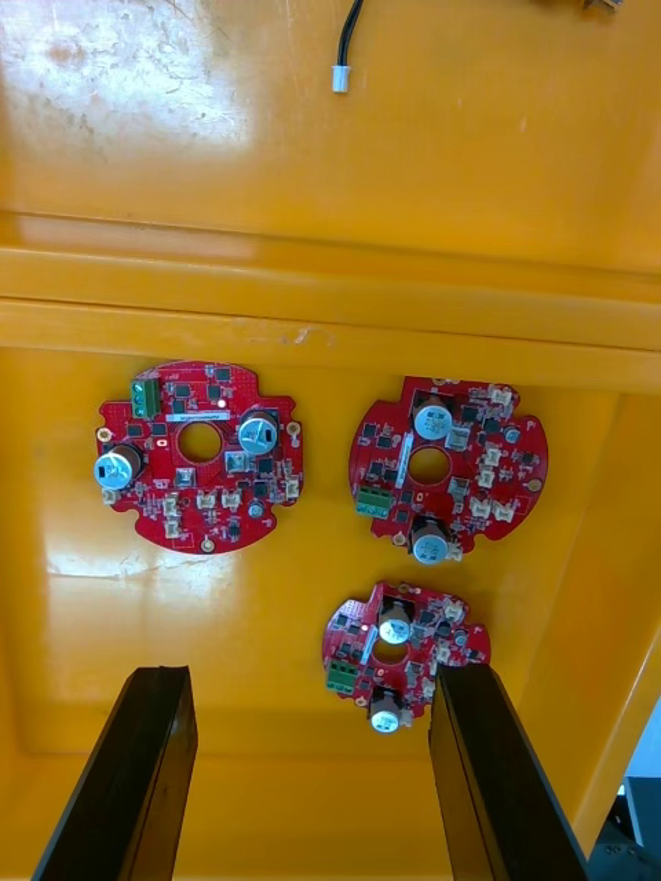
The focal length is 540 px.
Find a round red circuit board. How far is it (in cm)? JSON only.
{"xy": [234, 497], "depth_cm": 24.8}
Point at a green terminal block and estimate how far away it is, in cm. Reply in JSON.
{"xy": [145, 399], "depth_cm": 23.0}
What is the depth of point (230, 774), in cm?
32.4
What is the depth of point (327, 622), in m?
0.30
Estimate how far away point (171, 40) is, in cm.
19.1
